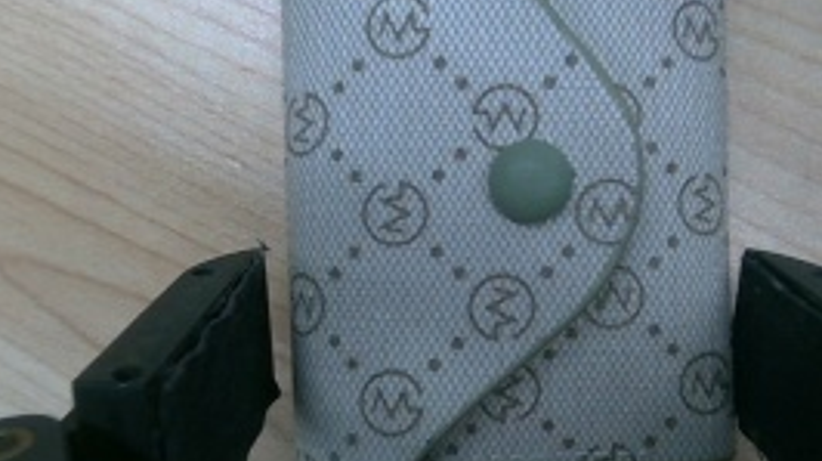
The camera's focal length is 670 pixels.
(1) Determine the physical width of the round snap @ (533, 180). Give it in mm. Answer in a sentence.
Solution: From the image, the width of the round snap @ (533, 180) is estimated at 10 millimetres.
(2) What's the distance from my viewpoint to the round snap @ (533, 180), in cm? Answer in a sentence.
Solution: The round snap @ (533, 180) sits 8.6 centimetres from the camera.
